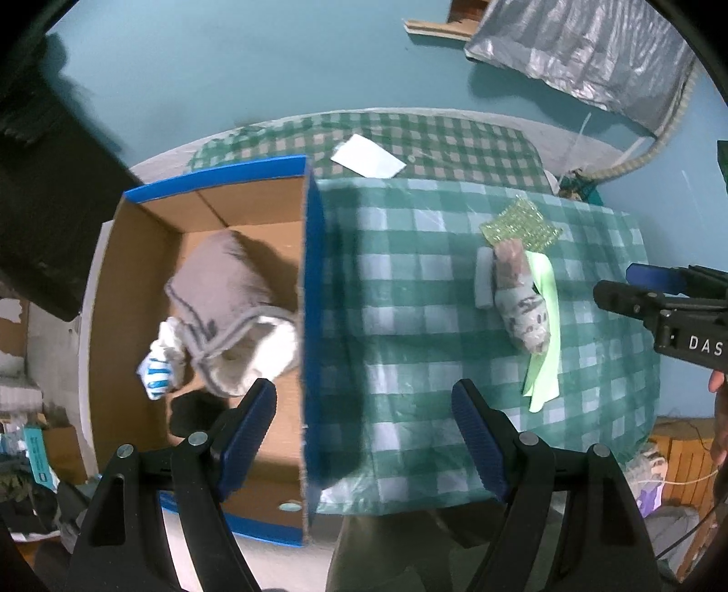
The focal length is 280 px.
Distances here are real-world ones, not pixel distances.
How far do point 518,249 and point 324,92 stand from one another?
0.723 meters

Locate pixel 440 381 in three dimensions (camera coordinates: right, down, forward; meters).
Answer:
(0.080, 0.078, 0.271)

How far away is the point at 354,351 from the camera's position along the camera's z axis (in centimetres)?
27.8

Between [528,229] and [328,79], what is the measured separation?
2.200 feet

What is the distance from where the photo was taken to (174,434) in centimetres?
20.9

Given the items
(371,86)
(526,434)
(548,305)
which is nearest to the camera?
(526,434)

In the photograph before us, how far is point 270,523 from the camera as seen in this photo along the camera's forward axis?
16.2 cm

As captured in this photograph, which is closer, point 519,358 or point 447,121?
point 519,358

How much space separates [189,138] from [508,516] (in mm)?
1071

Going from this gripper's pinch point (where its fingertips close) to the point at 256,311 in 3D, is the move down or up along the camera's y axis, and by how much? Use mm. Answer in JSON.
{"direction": "up", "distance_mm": 31}

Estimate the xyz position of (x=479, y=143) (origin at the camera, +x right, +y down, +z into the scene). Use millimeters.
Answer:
(375, -522, 726)

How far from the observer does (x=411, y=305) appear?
0.948ft

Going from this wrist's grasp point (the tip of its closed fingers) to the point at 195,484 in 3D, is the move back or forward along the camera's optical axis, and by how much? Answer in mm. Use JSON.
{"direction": "back", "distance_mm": 78}

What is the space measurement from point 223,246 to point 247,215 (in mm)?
63

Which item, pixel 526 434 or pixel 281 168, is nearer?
pixel 526 434

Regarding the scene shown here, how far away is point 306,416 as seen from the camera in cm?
17.1

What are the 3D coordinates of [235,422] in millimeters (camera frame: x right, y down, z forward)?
(-43, 39, 80)

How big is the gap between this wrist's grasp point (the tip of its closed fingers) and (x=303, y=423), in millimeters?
59

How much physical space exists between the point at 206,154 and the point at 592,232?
1.027 metres

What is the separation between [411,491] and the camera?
244 millimetres

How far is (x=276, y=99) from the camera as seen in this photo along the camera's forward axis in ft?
2.041

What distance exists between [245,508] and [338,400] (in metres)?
0.142

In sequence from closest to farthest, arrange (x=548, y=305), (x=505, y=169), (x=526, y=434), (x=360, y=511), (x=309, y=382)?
(x=526, y=434), (x=309, y=382), (x=360, y=511), (x=548, y=305), (x=505, y=169)

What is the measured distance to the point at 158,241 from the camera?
279 millimetres

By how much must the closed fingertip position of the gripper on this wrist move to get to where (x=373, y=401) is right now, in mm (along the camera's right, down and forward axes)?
(11, 60, 136)

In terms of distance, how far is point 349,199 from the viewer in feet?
1.036

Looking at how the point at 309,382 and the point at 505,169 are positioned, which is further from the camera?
the point at 505,169
